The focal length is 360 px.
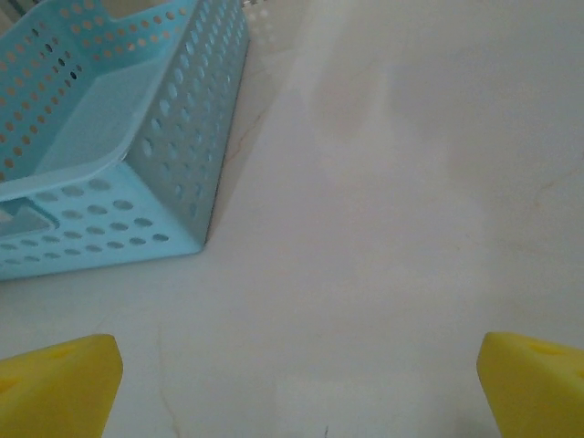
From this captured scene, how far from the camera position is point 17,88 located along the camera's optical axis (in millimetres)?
315

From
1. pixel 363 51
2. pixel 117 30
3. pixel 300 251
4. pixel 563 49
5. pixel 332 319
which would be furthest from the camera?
pixel 117 30

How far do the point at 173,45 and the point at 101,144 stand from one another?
6.28 inches

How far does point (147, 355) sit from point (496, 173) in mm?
199

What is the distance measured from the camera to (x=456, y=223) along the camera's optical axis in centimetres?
17.2

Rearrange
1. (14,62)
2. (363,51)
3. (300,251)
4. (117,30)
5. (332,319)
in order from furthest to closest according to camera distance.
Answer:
(117,30) > (14,62) > (363,51) > (300,251) > (332,319)

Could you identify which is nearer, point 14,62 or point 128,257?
point 128,257

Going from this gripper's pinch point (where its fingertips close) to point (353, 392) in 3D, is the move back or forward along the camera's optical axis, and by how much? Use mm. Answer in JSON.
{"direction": "forward", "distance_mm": 48}

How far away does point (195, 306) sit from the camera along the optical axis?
0.19 m

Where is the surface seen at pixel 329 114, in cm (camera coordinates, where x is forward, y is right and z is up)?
(25.1, 2.6, 7.3)

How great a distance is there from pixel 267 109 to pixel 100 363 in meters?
0.23

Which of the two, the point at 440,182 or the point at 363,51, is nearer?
the point at 440,182

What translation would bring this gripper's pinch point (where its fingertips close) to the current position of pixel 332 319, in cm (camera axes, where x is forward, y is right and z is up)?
(6.8, 1.6, -1.1)

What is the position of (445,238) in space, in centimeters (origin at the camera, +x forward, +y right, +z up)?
(16.9, 7.2, -1.0)

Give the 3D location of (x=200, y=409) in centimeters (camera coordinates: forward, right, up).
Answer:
(15.4, -4.0, -8.3)

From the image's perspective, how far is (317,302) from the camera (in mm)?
169

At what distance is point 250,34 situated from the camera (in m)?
0.37

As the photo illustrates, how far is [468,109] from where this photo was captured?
0.21 metres

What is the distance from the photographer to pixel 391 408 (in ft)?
0.44

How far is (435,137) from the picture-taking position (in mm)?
210

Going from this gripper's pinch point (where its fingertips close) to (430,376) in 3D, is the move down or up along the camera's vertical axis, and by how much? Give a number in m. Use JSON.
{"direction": "down", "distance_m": 0.026}

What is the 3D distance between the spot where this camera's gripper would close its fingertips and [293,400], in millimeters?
66

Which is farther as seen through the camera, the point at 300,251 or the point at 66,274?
the point at 66,274

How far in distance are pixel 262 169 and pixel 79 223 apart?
4.35 inches

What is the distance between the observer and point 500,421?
0.09 m

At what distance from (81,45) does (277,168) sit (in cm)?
30.2

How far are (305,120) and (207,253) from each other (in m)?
0.12
